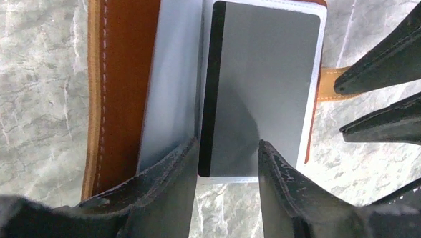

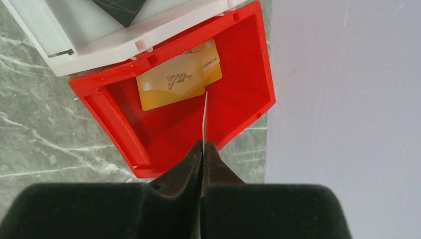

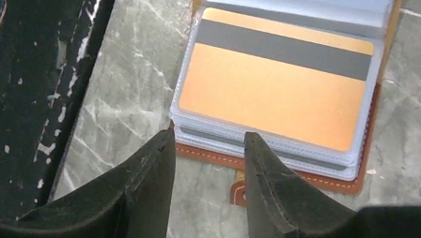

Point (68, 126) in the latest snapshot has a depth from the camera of 243 mm.
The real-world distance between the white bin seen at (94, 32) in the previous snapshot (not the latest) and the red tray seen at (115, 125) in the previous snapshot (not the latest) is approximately 86 mm.
